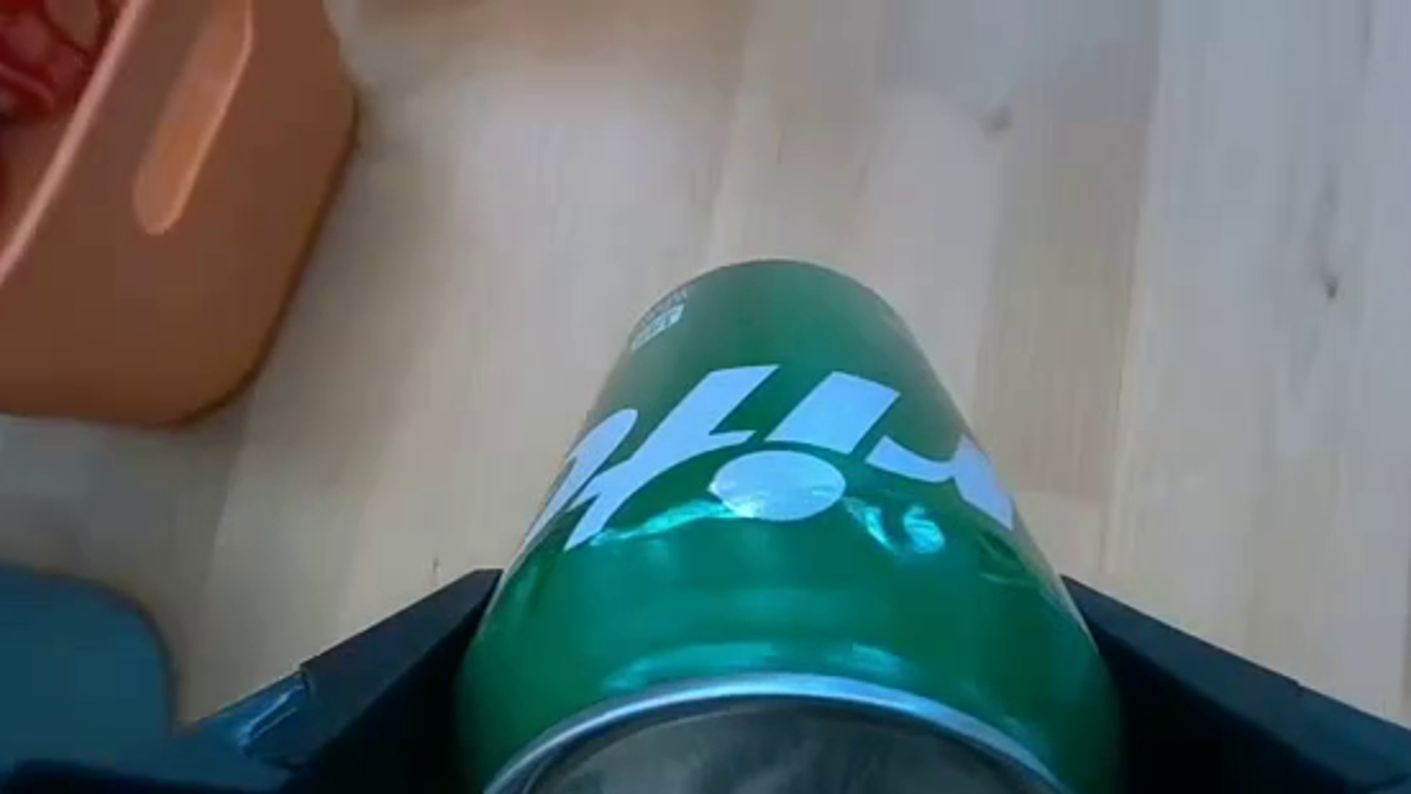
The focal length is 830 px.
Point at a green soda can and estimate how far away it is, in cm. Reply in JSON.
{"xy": [787, 695], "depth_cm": 6.0}
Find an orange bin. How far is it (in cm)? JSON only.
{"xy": [103, 318], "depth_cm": 19.1}
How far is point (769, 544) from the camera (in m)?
0.07
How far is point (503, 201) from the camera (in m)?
0.28
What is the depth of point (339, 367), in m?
0.28
